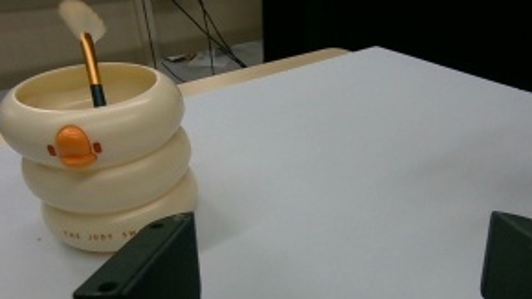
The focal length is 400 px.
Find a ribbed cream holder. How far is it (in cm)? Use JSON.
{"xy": [105, 171], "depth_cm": 22.5}
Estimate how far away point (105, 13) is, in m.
1.423
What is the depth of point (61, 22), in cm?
136.2
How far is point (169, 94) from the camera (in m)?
0.243
